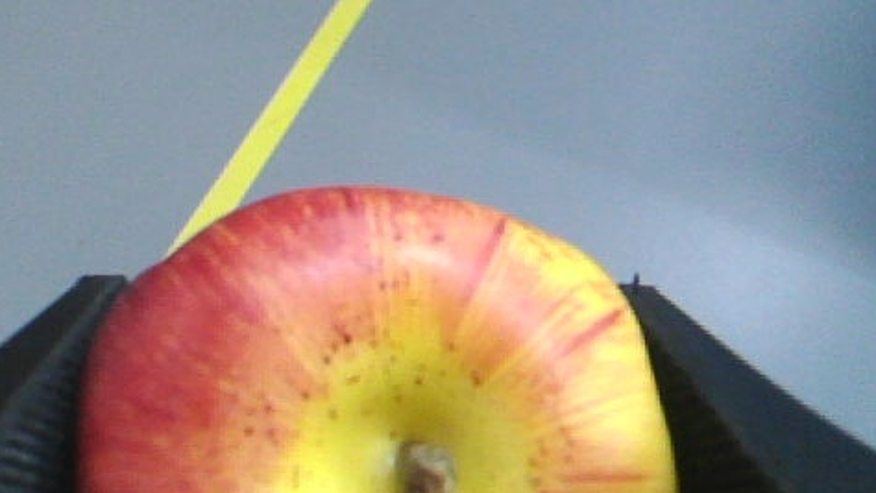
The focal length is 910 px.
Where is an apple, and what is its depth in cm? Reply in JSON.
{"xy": [372, 388], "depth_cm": 9.2}
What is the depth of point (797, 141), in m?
1.389
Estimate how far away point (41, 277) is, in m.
1.348
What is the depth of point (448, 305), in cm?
10.0
